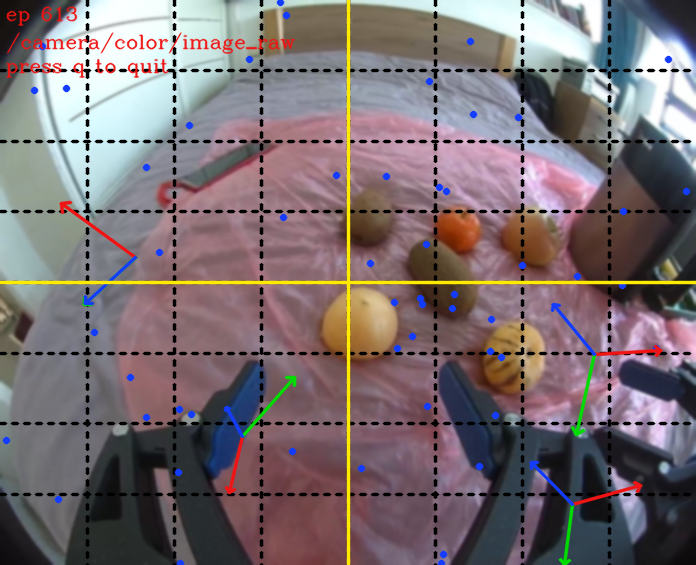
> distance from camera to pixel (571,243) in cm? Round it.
The depth is 27 centimeters.
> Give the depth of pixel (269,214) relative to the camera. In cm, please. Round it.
26 centimeters or so.
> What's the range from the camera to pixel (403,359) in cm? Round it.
Pixel (403,359) sits about 19 centimeters away.
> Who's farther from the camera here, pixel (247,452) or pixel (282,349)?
The farther one is pixel (282,349).
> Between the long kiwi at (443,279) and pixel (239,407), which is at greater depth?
My answer is the long kiwi at (443,279).
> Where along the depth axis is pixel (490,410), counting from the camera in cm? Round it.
Depth: 7 centimeters.
